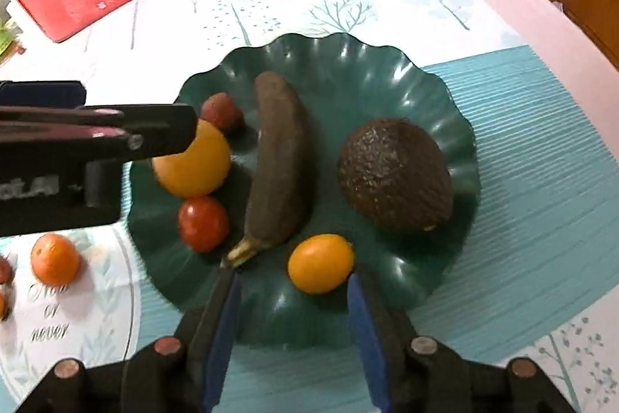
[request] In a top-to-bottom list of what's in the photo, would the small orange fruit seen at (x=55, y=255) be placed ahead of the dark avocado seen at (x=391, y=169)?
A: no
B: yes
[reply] A
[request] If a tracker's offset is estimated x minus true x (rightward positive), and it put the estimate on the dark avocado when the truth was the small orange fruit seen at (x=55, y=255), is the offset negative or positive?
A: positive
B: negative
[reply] A
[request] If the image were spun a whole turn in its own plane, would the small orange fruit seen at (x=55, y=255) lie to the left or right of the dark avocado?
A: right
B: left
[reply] B
